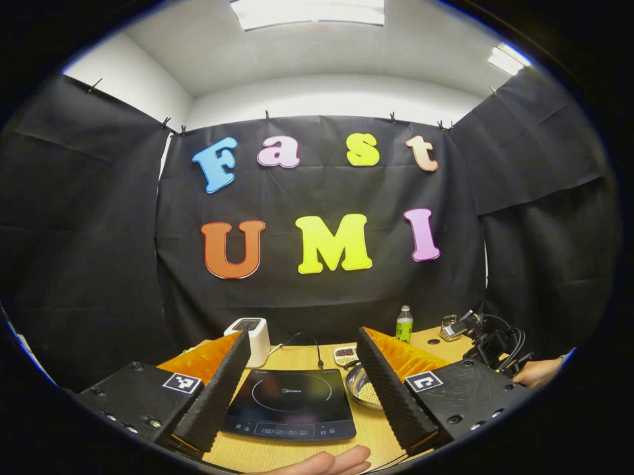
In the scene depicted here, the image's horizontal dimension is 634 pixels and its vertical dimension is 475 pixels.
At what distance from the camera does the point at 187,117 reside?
1.70m

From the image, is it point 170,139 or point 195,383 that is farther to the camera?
point 170,139

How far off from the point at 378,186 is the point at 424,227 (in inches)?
13.71

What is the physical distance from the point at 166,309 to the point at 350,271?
96.8 cm

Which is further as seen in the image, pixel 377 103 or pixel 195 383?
pixel 377 103

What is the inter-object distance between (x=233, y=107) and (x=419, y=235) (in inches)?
86.31

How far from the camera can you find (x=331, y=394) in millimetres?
390

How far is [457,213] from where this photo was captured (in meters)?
0.99

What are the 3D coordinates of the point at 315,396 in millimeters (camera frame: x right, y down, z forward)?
(3, 453, 389)

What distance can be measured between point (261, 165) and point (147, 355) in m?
1.31

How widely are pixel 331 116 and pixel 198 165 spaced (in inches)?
35.28

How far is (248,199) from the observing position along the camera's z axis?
1022mm

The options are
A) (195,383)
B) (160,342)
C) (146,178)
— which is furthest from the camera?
(146,178)

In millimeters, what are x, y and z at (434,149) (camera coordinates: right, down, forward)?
(743, -628, 1075)

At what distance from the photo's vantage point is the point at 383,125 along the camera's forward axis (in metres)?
1.13

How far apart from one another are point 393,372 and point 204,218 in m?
1.12

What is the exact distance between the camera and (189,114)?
5.602 feet

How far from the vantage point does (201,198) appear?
1.01 m

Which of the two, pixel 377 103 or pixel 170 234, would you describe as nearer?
pixel 170 234

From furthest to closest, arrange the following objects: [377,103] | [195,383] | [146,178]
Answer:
[377,103] → [146,178] → [195,383]

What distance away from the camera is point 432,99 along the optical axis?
1.50 m

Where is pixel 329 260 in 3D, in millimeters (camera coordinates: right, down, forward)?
(60, 123, 972)

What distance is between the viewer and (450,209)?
1.01 meters
